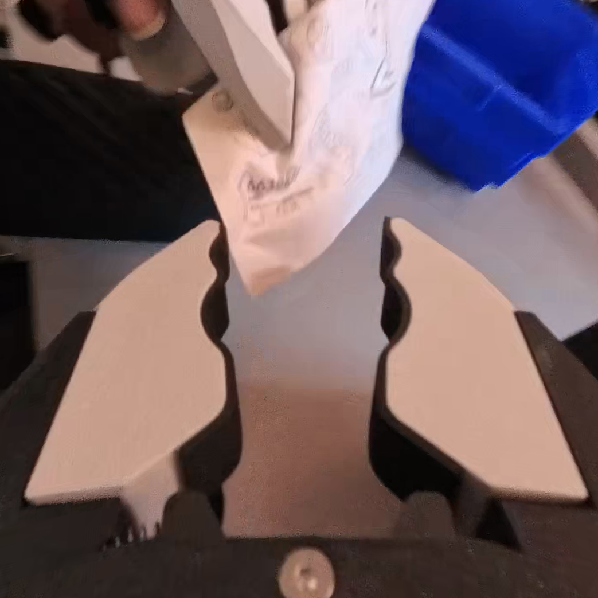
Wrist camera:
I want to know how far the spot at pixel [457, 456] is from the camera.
68 millimeters or so.

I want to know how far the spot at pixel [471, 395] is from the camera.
76 millimeters or so.

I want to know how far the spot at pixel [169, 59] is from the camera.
149 millimeters or so.

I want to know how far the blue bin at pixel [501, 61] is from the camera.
553 millimeters or so.

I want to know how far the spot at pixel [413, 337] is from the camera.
87 millimeters or so.

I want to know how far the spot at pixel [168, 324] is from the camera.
91 millimeters or so.

